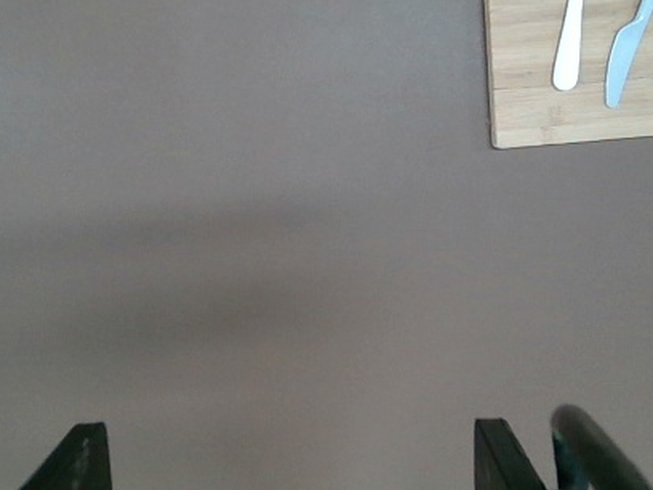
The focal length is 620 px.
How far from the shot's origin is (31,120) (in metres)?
0.59

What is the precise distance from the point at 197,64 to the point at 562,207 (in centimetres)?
37.7

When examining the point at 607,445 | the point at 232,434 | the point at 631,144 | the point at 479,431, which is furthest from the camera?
the point at 232,434

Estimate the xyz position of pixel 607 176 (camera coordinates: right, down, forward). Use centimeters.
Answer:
(27.2, -6.6, 59.3)

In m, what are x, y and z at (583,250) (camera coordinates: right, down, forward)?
(0.253, 0.005, 0.609)

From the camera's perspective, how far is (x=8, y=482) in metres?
0.67

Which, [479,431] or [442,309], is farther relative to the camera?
[442,309]

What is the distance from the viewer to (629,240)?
606mm

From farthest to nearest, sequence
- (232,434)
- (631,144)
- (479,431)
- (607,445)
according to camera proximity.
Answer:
(232,434), (631,144), (479,431), (607,445)

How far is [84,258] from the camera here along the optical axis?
2.021 ft

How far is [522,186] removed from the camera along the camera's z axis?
0.60 m

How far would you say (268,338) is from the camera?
63.2 centimetres

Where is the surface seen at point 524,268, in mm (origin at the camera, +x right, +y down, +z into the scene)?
(196, 22, 614)

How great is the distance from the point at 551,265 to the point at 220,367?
0.35m

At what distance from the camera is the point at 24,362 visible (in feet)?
2.10

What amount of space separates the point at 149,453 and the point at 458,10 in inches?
21.32

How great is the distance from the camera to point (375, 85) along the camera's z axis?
57.8 centimetres

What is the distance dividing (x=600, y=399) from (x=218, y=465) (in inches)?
15.80

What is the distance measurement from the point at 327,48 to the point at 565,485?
502 millimetres

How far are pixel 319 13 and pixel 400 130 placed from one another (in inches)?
5.25

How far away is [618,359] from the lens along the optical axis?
0.63 m

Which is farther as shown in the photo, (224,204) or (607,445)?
(224,204)

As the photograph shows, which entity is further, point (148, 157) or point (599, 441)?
point (148, 157)
